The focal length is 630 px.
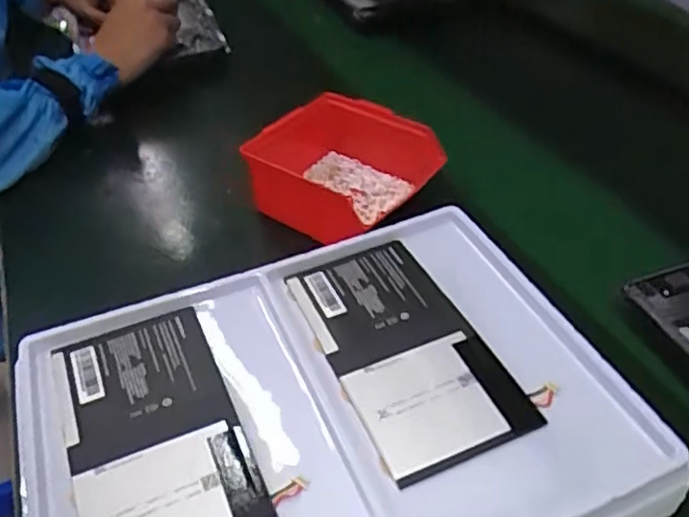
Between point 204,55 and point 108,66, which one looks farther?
point 204,55

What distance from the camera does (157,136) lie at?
706 mm

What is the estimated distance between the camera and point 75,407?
1.210 feet

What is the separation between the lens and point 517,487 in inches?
12.75

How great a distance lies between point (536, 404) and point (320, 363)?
129 millimetres

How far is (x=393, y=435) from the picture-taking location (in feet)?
1.149

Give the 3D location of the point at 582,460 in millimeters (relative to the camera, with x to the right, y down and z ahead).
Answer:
(124, 105, 332)

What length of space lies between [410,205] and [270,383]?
18.4cm

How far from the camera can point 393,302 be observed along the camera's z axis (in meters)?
0.427

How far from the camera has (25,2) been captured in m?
0.899

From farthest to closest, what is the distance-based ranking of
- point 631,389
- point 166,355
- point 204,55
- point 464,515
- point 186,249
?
point 204,55 → point 186,249 → point 166,355 → point 631,389 → point 464,515

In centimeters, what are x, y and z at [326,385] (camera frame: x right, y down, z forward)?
(-1.0, 7.5, 37.4)

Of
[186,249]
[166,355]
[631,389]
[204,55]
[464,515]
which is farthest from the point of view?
[204,55]

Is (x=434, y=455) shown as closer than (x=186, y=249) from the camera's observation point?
Yes

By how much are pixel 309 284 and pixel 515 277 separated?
140mm

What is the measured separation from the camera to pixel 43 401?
37.2 cm

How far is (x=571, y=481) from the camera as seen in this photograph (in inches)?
12.75

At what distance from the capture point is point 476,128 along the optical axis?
3.330ft

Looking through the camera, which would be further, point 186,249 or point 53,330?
point 186,249

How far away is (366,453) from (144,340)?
0.163m

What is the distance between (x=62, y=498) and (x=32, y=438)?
4.5 centimetres

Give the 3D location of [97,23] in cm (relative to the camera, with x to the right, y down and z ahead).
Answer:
(-31.2, -29.7, 80.0)

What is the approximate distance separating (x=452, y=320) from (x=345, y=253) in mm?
96
